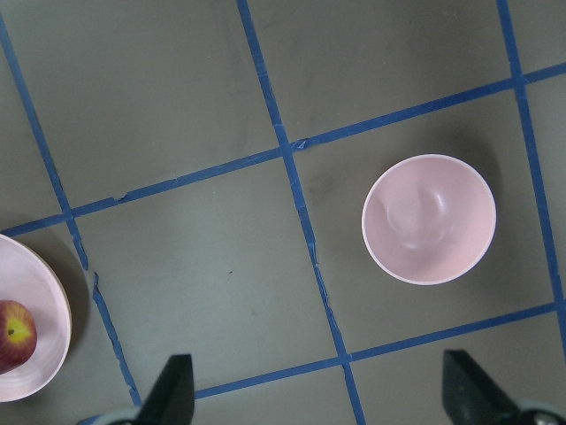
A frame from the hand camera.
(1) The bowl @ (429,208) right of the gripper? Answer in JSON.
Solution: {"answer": true}
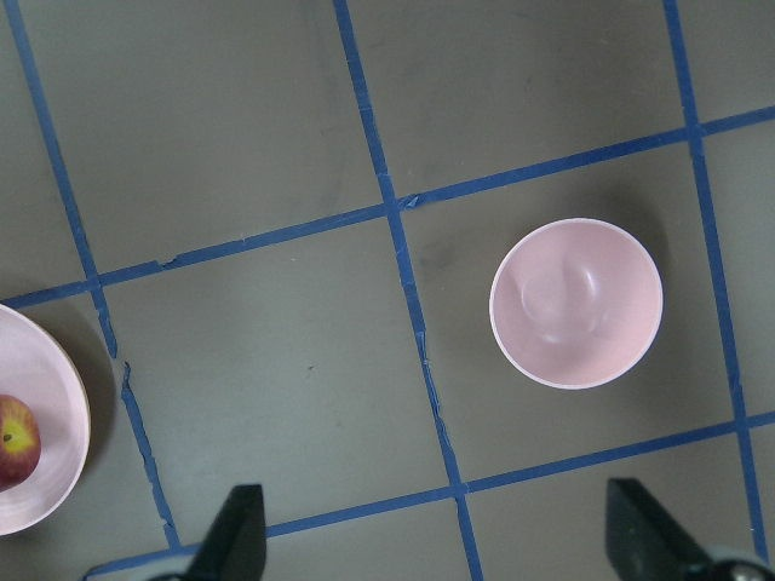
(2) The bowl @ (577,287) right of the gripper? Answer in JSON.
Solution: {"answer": true}
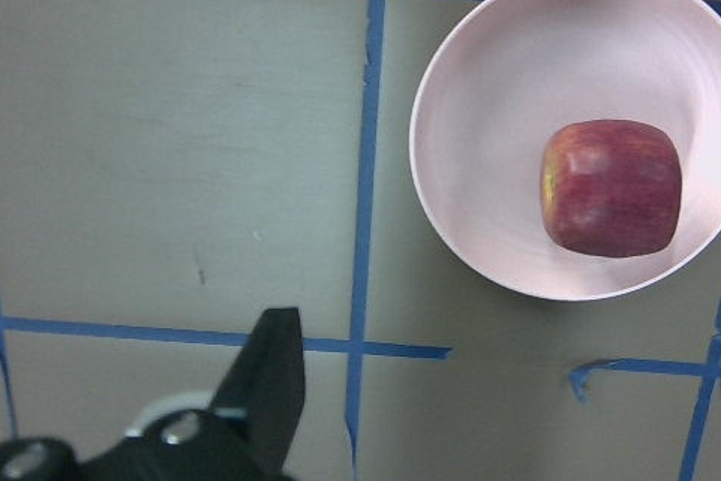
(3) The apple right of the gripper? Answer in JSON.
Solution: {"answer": true}
